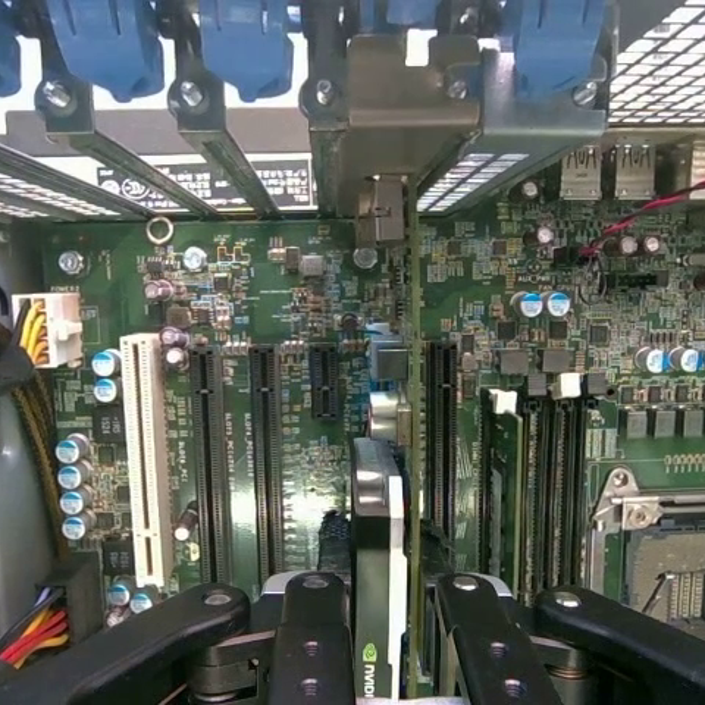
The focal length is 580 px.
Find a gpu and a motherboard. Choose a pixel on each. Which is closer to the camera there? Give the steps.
Gpu: at (379, 544), depth ≈ 12.6 cm
Motherboard: at (251, 294), depth ≈ 20.0 cm
Depths: 12.6 < 20.0
Closer: gpu
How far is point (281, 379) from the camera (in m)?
0.204
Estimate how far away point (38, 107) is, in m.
0.087
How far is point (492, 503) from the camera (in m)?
0.206
